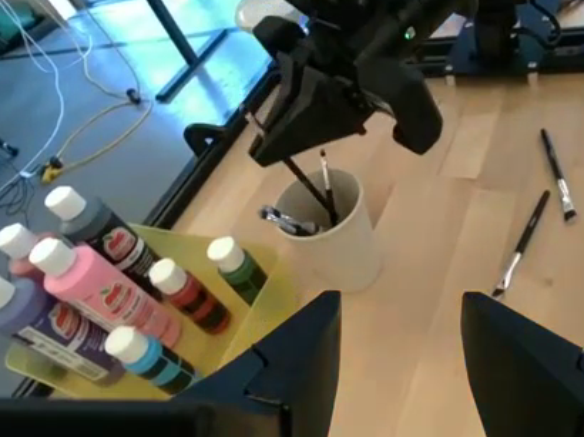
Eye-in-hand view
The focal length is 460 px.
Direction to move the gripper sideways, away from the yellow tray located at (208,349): right.
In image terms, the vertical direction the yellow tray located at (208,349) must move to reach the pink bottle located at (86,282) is up.
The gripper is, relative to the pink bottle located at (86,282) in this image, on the right.
